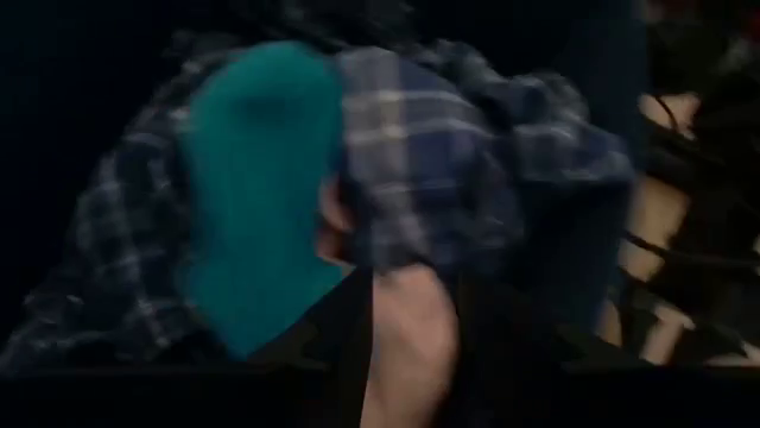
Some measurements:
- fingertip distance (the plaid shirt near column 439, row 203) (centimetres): 7
